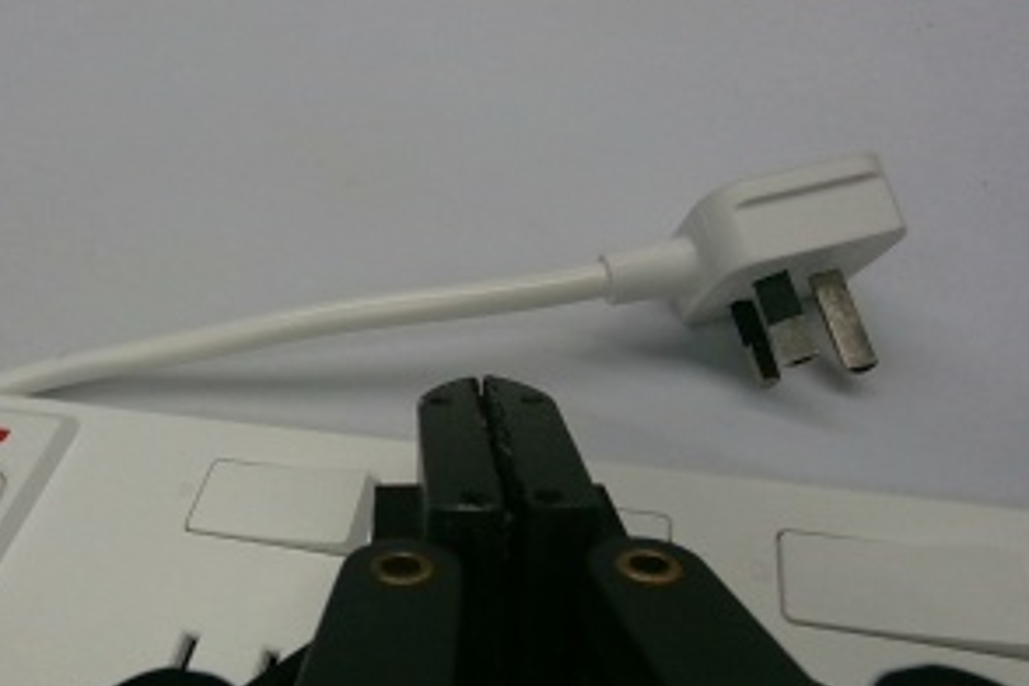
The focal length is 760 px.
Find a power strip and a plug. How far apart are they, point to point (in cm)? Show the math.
Power strip: at (89, 544), depth: about 12.0 cm
Plug: at (768, 246), depth: about 13.5 cm
Difference across the image: about 12.5 cm
Depth difference = 13.5 - 12.0 = 1.5 cm
Total distance = sqrt(difference across the image^2 + depth difference^2) = sqrt(12.5^2 + 1.5^2) = 12.6 cm
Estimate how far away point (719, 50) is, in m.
0.232
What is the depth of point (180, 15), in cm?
30.1
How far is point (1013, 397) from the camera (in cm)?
14.4
